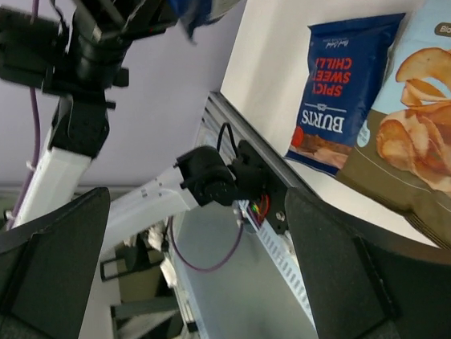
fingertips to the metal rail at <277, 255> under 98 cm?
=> Yes
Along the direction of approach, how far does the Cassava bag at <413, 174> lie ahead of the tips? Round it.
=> 7 cm from the fingertips.
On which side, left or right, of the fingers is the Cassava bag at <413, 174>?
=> The Cassava bag at <413, 174>? right.
